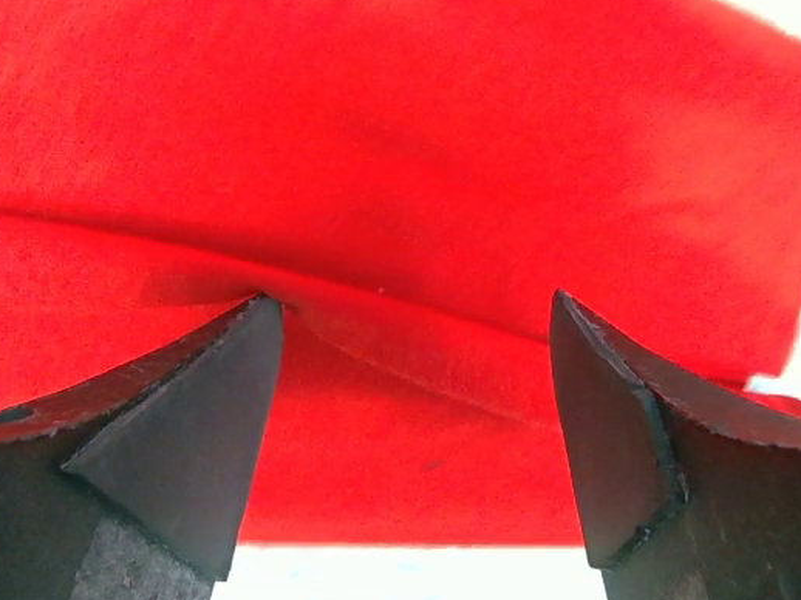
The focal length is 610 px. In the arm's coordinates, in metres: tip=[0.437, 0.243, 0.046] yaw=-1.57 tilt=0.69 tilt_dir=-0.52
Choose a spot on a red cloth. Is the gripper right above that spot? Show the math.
Red cloth: pixel (388, 98)
Going straight down, the gripper lands at: (381, 274)
Error right in the image ≈ 0.003 m
Error up in the image ≈ 0.048 m
Image right, in the arm's axes = (cos(yaw), sin(yaw)) = (cos(-1.57), sin(-1.57)) = (0.001, -1.000)
Image up, in the arm's axes = (-sin(yaw), cos(yaw)) = (1.000, 0.001)
Move = error right · image right + error up · image up = 0.003 · (0.001, -1.000) + 0.048 · (1.000, 0.001) = (0.048, -0.003) m
New position = tip + move = (0.437, 0.243) + (0.048, -0.003) = (0.485, 0.240) m
Length of the move = √(0.048² + (-0.003)²) = 0.048 m
Lined up (within 0.02 m)? 0.048 ≥ 0.02, so no
